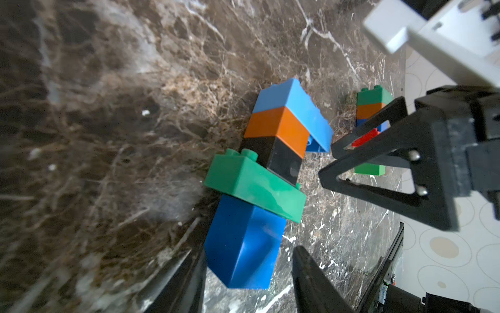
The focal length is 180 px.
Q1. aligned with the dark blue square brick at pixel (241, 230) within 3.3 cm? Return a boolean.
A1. true

